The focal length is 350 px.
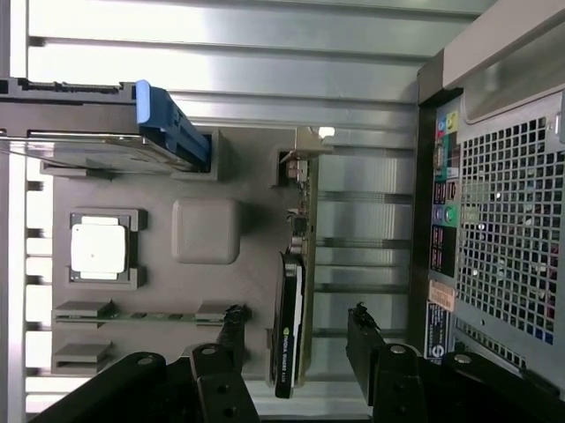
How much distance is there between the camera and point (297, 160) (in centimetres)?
22.3

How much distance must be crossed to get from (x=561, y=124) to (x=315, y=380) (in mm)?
258

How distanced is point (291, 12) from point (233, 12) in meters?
0.049

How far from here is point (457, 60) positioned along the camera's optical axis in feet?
0.741

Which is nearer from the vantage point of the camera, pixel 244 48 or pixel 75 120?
pixel 75 120

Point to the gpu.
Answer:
(291,300)

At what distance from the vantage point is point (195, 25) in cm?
29.0

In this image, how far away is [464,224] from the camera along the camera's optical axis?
23.8cm

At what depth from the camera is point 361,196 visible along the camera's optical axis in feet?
0.985

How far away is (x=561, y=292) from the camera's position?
15.7cm

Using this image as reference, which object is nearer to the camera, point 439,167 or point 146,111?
point 146,111

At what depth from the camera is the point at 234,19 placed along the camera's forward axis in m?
0.291

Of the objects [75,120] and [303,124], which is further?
[303,124]

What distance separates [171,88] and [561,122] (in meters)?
0.266

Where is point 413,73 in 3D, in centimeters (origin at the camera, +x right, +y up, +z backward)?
(11.4, 12.3, -29.7)

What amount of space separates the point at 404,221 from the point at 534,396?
0.230m

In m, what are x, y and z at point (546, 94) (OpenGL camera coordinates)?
(0.129, 0.059, -0.168)

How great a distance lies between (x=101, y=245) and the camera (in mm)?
271
